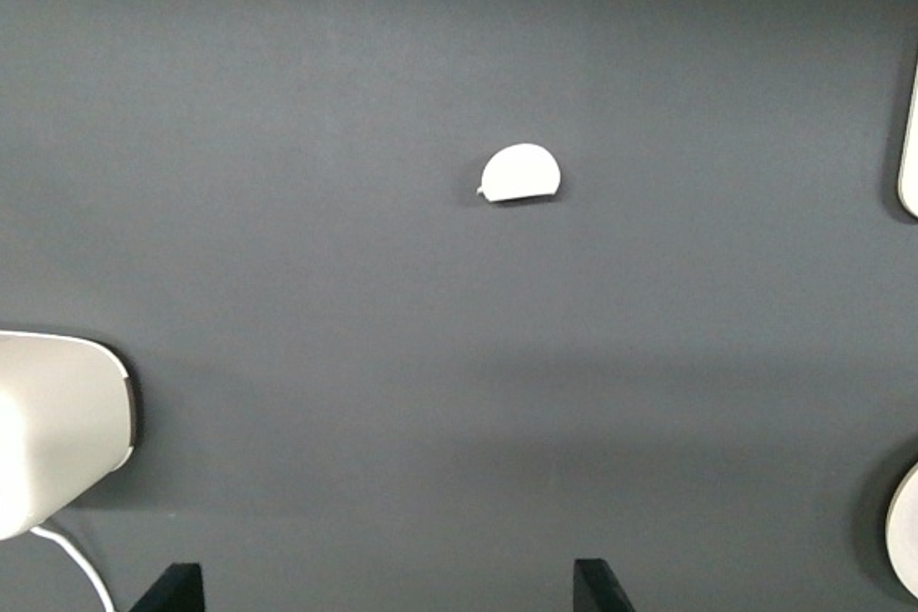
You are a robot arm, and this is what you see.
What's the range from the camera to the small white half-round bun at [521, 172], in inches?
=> 20.6 in
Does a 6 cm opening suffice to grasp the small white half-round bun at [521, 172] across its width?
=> yes
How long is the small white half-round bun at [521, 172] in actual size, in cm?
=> 6.3 cm
